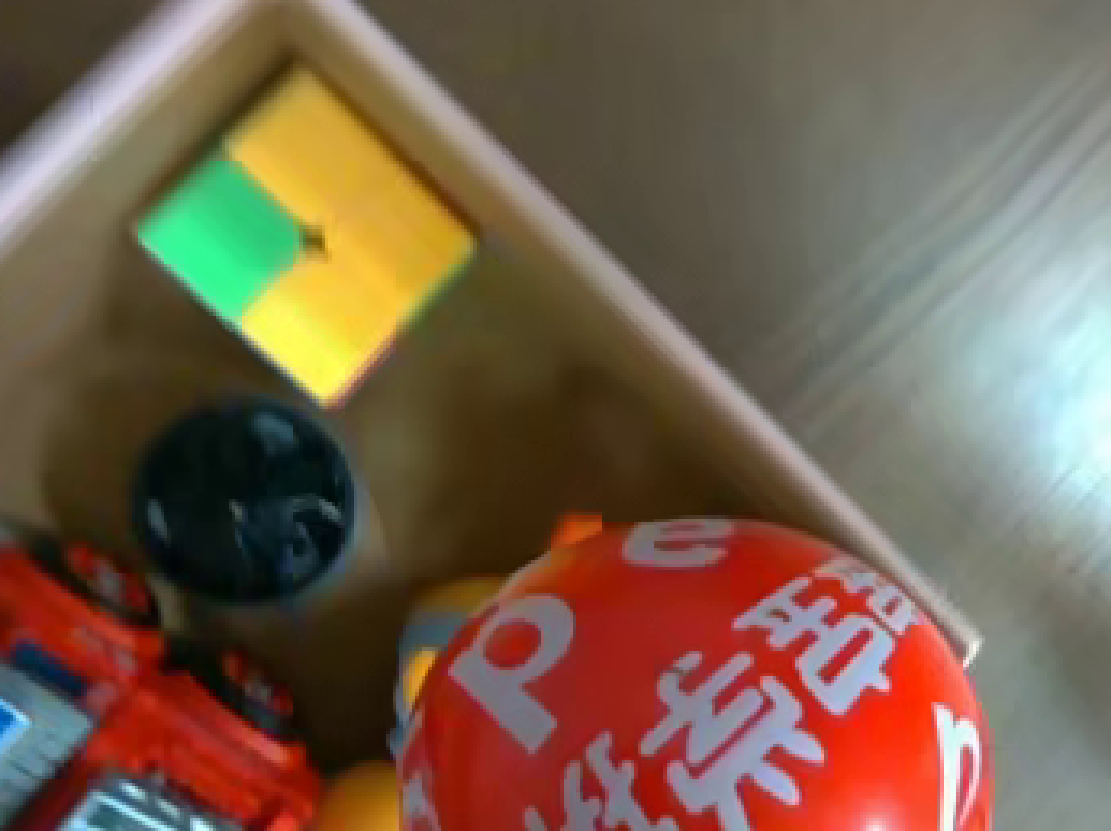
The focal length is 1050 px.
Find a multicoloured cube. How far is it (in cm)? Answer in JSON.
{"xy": [301, 230], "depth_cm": 21.7}
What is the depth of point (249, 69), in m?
0.205
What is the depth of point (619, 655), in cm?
8.5
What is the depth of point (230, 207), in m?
0.212
